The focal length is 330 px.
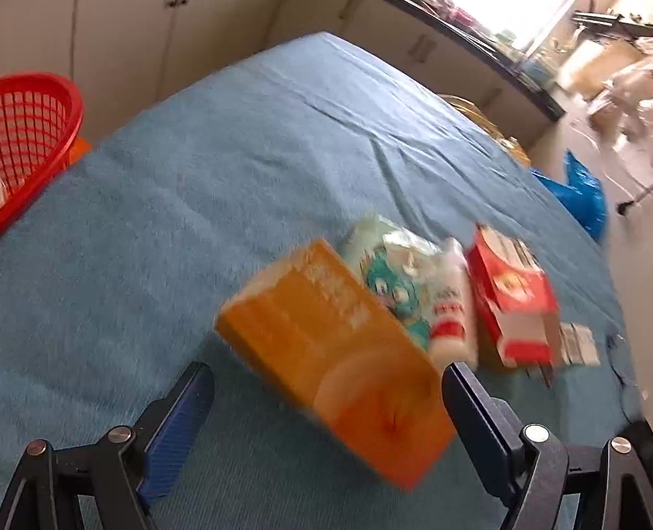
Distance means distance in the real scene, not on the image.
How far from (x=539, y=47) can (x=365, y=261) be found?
80.46 inches

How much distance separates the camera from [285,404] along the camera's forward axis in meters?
0.124

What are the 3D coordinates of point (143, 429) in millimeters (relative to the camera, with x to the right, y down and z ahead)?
(-49, 43, 69)

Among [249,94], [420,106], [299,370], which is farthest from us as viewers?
[420,106]

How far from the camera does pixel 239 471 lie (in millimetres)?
102

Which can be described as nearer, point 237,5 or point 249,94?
point 249,94

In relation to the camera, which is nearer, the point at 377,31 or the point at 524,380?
the point at 524,380

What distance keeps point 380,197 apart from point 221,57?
1.380 meters

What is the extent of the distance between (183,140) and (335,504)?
0.684 ft

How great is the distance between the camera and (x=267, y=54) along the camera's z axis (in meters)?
0.290

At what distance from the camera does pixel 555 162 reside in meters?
1.057

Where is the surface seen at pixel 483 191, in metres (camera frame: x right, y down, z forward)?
(0.172, -0.081, 0.324)

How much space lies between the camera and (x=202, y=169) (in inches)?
6.73

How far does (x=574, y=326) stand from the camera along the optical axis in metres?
0.206

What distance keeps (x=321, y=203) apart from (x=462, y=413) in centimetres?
14.5

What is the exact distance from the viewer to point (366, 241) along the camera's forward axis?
16.6cm

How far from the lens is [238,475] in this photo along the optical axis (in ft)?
0.331
